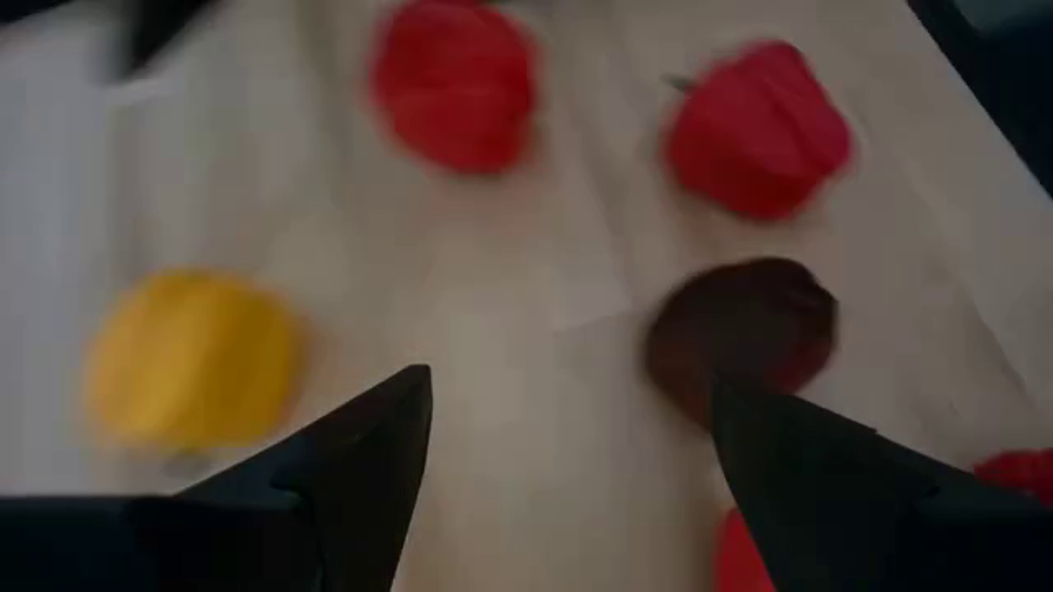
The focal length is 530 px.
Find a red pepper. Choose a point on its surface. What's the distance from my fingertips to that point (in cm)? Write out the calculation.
Where the fingertips would meet: at (579, 394), depth ≈ 11.0 cm
Red pepper: at (454, 91), depth ≈ 23.3 cm
Ahead = object depth − fingertip depth = 23.3 − 11.0 = 12.3 cm
Right of the fingertips ≈ -4.3 cm
Down from the fingertips ≈ -11.1 cm
Total distance = √(ahead² + right² + down²) = √(12.3² + (-4.3)² + (-11.1)²) = 17.1 cm
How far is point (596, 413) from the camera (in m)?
0.239
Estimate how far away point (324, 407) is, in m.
0.259
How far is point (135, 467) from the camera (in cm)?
26.4
